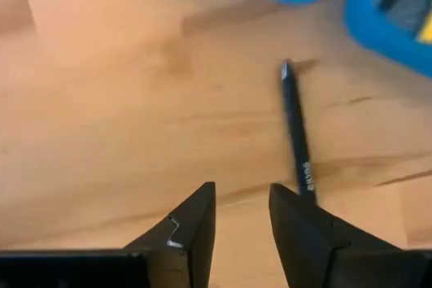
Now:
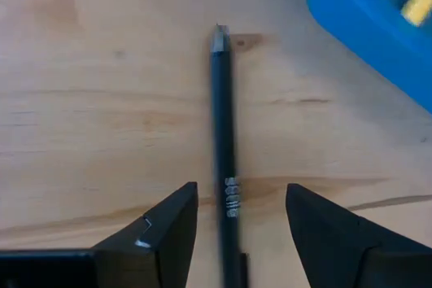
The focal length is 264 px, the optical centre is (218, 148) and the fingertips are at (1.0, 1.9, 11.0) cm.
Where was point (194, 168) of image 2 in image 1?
[278, 158]
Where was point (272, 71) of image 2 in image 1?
[328, 83]
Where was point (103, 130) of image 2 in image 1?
[213, 140]
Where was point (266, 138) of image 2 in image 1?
[329, 132]
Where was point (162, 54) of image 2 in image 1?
[247, 83]
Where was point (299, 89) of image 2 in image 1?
[352, 93]
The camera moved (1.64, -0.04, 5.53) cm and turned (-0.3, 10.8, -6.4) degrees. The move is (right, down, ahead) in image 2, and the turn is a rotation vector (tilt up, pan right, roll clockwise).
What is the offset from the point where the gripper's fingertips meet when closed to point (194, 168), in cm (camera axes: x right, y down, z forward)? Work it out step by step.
In image 1: (278, 158)
Lens distortion: small
Corrected for the turn = (278, 158) rotated by (0.3, -10.8, 6.4) degrees = (226, 160)
Disparity in x = 226 - 194 = 32 px
Pixels from centre = 226 - 218 = 8 px
Depth = (focal length * move right - pixels from centre * move ahead) / disparity = (264 * 1.64 - 8 * 5.53) / 32 = (432.96 - 44.24) / 32 = 388.72 / 32 = 12.1 cm
Right of the camera = (x - centre x) * depth / focal length = (194 - 218) * 12.1 / 264 = -1.1 cm
Down from the camera = (y - centre y) * depth / focal length = (168 - 148) * 12.1 / 264 = 0.9 cm
From the fingertips = (right, down, depth) - fingertips = (-1.1, 0.9, 12.1) - (1.0, 1.9, 11.0) = (-2.1, -1.0, 1.1) cm
Between the fingers? maybe
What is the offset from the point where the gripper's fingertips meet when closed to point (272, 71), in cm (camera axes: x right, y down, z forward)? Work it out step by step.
In image 1: (328, 83)
Lens distortion: small
Corrected for the turn = (328, 83) rotated by (0.3, -10.8, 6.4) degrees = (280, 95)
Disparity in y = 95 - 71 = 24 px
Pixels from centre = 95 - 148 = -53 px
Depth = (focal length * move down - pixels from centre * move ahead) / disparity = (264 * (-0.04) - (-53) * 5.53) / 24 = (-10.56 - (-293.09)) / 24 = 282.53 / 24 = 11.8 cm
Right of the camera = (x - centre x) * depth / focal length = (272 - 218) * 11.8 / 264 = 2.4 cm
Down from the camera = (y - centre y) * depth / focal length = (71 - 148) * 11.8 / 264 = -3.4 cm
From the fingertips = (right, down, depth) - fingertips = (2.4, -3.4, 11.8) - (1.0, 1.9, 11.0) = (1.4, -5.3, 0.8) cm
Between the fingers? no
